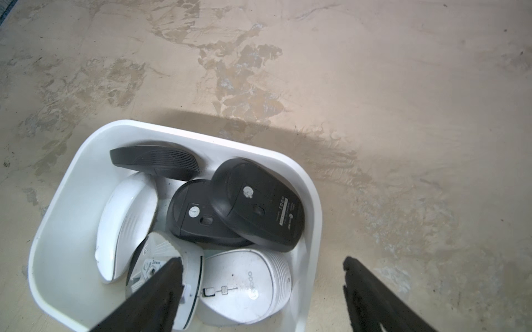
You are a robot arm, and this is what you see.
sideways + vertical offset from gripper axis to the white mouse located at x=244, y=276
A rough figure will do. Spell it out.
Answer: Two centimetres left; seven centimetres down
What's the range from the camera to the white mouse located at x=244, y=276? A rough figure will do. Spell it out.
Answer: Seventeen centimetres
